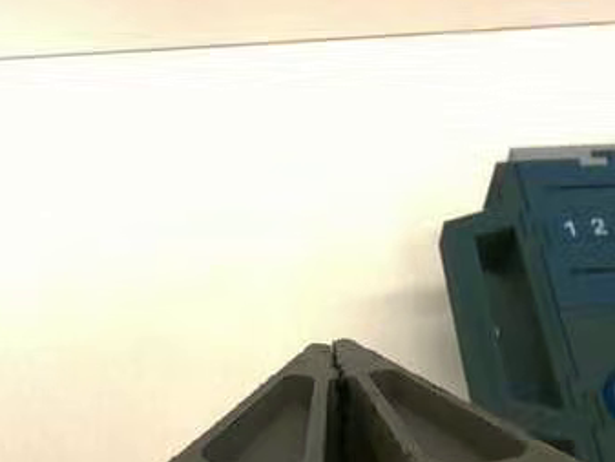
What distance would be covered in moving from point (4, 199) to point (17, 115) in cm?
8.2

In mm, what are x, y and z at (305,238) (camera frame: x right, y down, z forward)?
(-2, 5, 519)

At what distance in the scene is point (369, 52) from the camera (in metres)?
0.64

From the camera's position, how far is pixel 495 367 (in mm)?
368

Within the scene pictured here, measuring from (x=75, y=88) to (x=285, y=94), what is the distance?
16.1cm

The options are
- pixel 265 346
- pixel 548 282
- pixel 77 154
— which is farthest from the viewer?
pixel 77 154

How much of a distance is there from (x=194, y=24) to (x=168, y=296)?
24.1cm

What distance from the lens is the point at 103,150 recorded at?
56.3 centimetres

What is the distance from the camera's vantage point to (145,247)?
1.681 ft

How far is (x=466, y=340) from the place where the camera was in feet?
1.25

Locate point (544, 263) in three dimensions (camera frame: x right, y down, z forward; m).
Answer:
(0.120, 0.017, 0.406)

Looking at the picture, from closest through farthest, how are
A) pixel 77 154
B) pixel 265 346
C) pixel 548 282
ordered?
pixel 548 282 → pixel 265 346 → pixel 77 154

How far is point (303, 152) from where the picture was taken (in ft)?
1.86

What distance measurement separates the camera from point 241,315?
18.96 inches

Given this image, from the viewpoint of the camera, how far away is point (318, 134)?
22.71 inches

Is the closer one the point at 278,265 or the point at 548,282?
the point at 548,282

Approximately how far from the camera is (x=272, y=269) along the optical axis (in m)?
0.50

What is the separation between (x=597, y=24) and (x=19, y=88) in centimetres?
46.8

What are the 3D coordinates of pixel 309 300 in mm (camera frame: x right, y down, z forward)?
(0, 43, 490)

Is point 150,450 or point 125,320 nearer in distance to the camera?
point 150,450

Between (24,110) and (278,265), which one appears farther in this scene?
(24,110)

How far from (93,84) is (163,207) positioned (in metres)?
0.14

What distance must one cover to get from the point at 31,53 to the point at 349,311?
1.116ft
